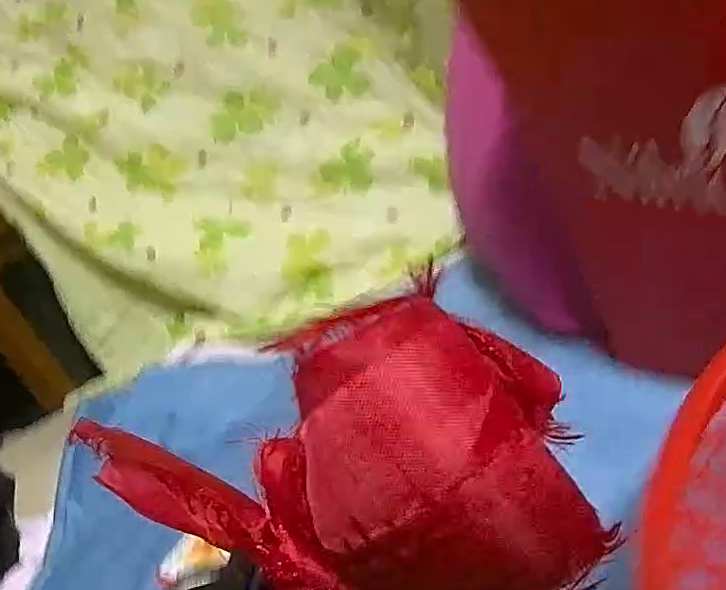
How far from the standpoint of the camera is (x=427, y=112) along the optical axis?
3.219 feet

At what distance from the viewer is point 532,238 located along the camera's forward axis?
1.564 ft

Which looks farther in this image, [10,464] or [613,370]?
[10,464]

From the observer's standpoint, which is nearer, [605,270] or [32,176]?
[605,270]

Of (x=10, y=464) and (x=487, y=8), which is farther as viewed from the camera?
(x=10, y=464)

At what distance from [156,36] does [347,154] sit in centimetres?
43.7

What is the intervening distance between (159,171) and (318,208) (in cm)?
32.0

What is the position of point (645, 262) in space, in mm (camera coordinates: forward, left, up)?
(324, -160, 22)

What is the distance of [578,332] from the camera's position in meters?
0.479

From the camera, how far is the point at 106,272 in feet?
3.854

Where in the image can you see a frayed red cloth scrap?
[429,499]

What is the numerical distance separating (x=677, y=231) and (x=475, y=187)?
0.266m

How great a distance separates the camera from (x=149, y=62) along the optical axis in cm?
104.5

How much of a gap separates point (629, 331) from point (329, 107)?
776mm

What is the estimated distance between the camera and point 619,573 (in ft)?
0.936

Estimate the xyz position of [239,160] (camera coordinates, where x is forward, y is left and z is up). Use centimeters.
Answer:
(106.6, 21.7, 24.3)

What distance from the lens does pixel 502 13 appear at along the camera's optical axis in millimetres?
282

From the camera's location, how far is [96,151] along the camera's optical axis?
109.0cm
